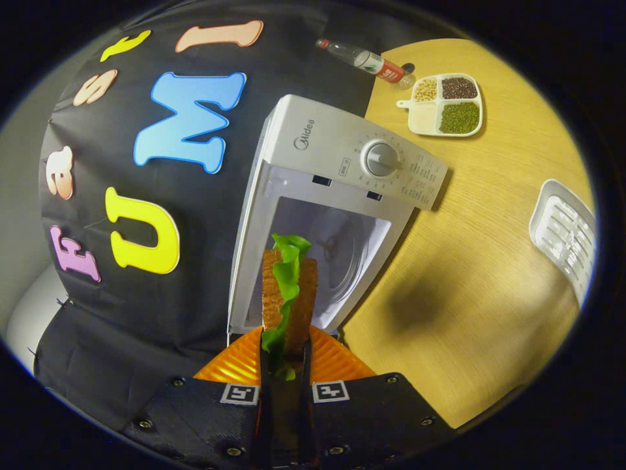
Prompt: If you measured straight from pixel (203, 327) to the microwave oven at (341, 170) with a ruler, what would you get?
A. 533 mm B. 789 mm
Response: B.

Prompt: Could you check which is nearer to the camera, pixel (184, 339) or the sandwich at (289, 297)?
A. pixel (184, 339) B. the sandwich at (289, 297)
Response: B.

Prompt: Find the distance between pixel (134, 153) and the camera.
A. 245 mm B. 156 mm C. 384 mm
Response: C.

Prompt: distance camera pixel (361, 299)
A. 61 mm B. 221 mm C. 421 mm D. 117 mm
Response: C.

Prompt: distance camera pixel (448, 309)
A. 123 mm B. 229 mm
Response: B.

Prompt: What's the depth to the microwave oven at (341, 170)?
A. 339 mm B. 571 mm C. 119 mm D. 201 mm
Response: D.

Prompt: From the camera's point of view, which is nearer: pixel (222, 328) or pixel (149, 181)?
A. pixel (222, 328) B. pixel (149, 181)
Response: B.

